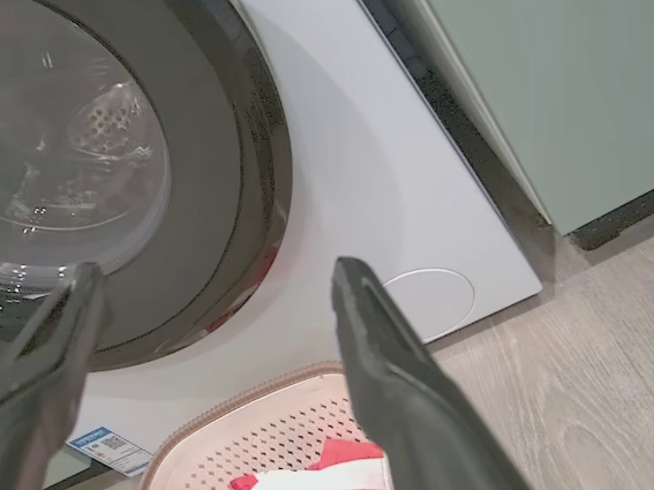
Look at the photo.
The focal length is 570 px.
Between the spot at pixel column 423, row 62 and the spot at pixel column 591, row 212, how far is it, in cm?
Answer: 22
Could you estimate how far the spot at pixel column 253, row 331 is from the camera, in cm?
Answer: 62
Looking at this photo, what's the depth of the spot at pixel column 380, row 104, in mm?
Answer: 459
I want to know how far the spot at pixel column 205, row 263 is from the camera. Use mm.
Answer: 498
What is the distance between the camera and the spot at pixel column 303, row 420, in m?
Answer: 0.61
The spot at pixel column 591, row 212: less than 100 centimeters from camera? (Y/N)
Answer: Y
